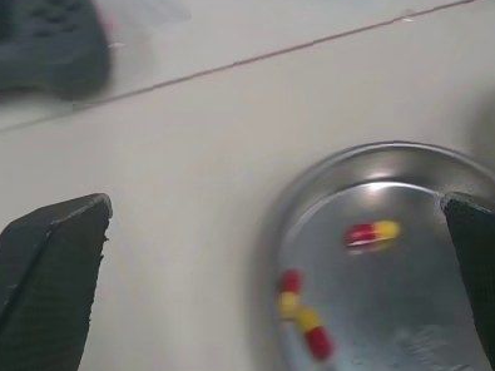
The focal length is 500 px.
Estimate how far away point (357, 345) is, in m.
0.18
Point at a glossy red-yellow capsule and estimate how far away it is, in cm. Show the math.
Position in the image: (365, 233)
Opposite edges: (345, 238), (398, 229)
Size in the image = √((398 − 345)² + (238 − 229)²) = 54 px
Physical size ≈ 2.3 cm
Distance = focal length × physical size ÷ size in the image = 500 × 2.3 ÷ 54 = 21.3 cm
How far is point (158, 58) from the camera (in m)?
0.29
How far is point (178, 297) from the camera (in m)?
0.19
